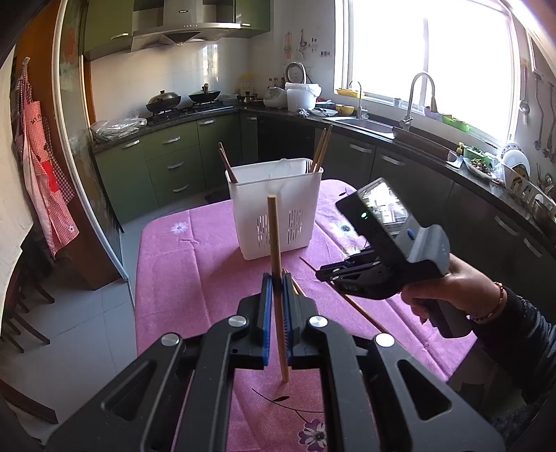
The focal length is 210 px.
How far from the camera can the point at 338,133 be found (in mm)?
1015

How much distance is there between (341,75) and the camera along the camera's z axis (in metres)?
1.392

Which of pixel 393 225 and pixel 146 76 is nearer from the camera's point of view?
pixel 393 225

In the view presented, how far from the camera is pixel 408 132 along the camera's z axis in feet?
2.523

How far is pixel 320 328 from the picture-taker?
7.4cm

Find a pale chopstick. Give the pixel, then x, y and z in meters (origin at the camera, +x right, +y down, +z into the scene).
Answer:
(275,236), at (0.000, 0.005, 0.130)

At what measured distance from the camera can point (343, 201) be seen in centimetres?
19.5

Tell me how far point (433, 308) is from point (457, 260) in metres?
0.058

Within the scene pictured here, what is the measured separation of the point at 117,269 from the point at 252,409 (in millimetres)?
1328

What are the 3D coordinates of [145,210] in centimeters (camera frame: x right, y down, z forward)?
(-113.3, -15.5, 161.6)

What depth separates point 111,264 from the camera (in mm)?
1052

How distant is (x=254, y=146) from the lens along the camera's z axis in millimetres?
1698

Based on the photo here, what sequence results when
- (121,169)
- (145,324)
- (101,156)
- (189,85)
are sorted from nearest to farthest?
(145,324) < (101,156) < (121,169) < (189,85)

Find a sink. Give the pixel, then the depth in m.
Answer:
(361, 122), 1.226 m

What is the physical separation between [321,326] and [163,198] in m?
1.908

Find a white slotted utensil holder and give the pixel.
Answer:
[276,209]

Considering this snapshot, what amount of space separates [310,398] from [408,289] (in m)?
0.176

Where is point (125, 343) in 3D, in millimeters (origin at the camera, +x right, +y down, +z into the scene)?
(-819, 633, 826)

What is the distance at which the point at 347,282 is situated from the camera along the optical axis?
0.215m

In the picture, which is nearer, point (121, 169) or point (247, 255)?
point (247, 255)
